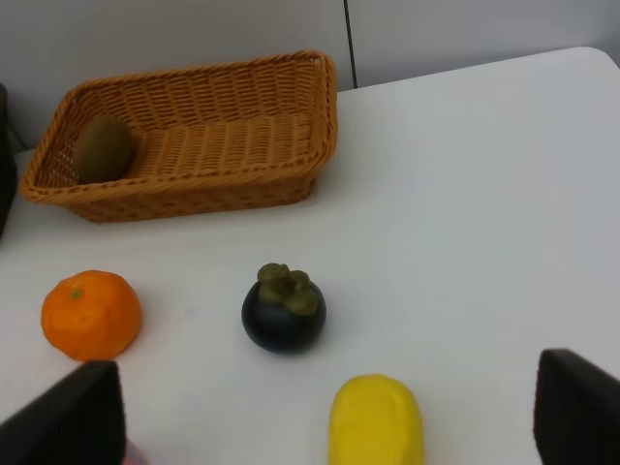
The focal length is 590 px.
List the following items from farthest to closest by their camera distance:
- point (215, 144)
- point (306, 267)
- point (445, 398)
1. point (215, 144)
2. point (306, 267)
3. point (445, 398)

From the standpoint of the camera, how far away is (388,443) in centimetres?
32.5

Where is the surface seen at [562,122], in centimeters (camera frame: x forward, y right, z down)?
(59.4, 24.9, -11.1)

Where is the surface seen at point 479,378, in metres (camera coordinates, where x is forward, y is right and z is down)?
(0.411, 0.116, 0.100)

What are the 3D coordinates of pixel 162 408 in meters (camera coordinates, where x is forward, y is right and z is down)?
(0.428, -0.108, 0.126)

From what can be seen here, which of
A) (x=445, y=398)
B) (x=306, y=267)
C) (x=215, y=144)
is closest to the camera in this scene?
(x=445, y=398)

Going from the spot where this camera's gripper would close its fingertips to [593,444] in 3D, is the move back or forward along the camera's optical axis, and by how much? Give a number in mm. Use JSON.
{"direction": "back", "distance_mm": 22}

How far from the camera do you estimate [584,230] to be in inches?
19.34

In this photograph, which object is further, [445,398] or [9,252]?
[9,252]

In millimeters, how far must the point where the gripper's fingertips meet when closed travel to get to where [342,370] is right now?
317

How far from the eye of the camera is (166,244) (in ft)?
1.79

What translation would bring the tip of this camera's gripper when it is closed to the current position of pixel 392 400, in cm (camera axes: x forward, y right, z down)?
(22.4, 4.4, 6.7)

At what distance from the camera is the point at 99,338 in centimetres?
44.1

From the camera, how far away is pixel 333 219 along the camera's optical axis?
54.1 centimetres

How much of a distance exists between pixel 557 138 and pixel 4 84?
0.62 metres

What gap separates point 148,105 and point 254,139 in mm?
128

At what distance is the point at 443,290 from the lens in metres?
0.47

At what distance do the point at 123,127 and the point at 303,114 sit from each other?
0.643 feet

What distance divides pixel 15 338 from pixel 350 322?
0.912ft

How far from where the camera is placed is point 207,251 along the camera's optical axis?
0.53 metres

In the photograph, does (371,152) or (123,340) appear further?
(371,152)

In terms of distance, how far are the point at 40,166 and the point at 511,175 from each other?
438 mm

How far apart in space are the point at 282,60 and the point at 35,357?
1.248 ft

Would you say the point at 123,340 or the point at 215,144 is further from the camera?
the point at 215,144

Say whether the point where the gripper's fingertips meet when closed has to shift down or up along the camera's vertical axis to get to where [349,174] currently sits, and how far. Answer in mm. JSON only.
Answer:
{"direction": "up", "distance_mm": 88}

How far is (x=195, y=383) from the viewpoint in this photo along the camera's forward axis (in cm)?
43.8

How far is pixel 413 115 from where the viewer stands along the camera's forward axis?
635mm
